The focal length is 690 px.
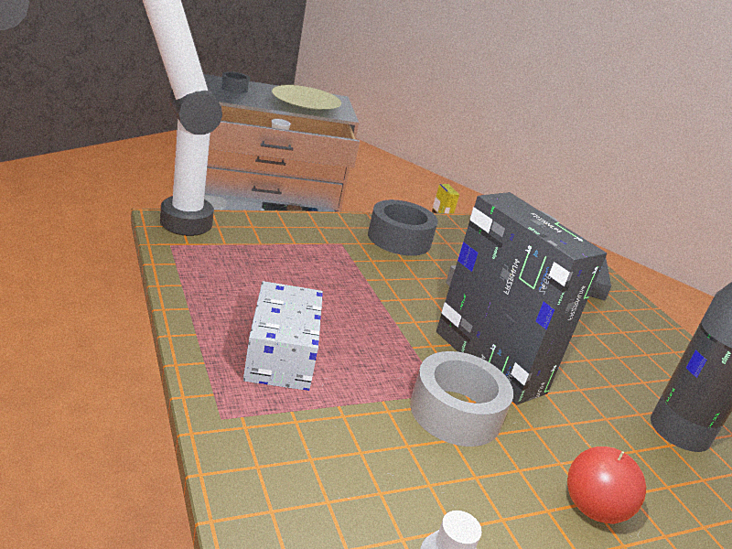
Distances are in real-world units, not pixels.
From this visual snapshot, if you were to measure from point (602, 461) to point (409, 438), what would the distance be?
7.93 inches

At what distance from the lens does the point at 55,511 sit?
155.9cm

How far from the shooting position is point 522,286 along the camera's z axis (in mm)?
814

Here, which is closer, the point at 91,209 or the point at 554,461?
the point at 554,461

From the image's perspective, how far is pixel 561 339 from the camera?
2.711 ft

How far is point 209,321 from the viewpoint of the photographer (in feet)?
2.864

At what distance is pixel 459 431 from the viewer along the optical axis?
29.85 inches

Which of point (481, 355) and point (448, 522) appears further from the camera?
point (481, 355)

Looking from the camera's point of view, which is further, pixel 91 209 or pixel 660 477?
pixel 91 209

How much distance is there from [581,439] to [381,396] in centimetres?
24.3

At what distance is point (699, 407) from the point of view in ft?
2.669

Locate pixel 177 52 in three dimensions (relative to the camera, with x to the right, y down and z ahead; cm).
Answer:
(-24.9, -29.2, 91.2)

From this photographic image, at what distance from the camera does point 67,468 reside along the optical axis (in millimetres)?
1666

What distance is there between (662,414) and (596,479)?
225 mm

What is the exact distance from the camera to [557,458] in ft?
2.565

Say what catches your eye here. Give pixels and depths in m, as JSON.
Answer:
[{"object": "box", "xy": [518, 291], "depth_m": 0.821}]

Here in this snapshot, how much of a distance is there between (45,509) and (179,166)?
38.84 inches

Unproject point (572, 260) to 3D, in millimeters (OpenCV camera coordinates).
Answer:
(224, -15, 751)
